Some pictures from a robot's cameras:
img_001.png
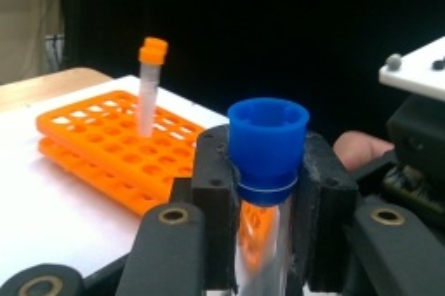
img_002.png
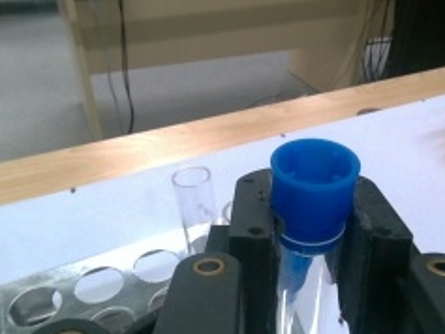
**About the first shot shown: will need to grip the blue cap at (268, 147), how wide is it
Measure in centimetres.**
1.8

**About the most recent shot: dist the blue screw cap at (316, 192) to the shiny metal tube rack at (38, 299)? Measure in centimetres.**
12.4

